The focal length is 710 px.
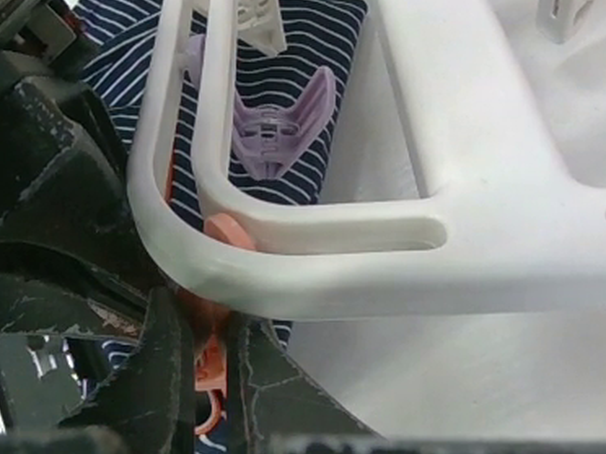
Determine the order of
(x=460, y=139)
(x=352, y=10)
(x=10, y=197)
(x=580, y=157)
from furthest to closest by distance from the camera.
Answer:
1. (x=352, y=10)
2. (x=580, y=157)
3. (x=460, y=139)
4. (x=10, y=197)

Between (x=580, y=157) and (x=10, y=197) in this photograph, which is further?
(x=580, y=157)

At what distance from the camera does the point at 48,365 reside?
333 mm

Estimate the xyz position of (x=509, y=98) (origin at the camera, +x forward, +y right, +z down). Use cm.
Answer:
(14.8, 4.1, -2.6)

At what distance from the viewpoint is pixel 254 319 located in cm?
11.9

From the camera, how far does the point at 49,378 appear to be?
0.331 meters

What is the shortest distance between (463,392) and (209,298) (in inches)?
7.32

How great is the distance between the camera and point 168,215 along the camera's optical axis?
124mm

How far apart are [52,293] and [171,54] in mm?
64

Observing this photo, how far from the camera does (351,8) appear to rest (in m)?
0.321

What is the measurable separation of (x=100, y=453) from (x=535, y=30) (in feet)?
1.018

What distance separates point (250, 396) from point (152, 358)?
0.019m

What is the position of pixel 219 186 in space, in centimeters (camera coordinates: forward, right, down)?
(12.7, -1.6, -0.7)

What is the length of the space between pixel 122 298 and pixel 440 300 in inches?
2.77

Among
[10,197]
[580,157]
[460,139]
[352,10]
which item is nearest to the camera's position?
[10,197]

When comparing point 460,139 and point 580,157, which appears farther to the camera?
point 580,157

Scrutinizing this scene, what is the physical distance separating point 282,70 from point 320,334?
0.113 m

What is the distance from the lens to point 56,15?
13.5 centimetres

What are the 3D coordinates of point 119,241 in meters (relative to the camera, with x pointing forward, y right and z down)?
(0.140, -0.037, 0.003)

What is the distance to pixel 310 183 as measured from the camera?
11.53 inches

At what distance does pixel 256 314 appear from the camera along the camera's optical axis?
12.1 cm

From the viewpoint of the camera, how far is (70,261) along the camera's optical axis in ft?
0.441

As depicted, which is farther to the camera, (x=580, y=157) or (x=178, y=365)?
(x=580, y=157)
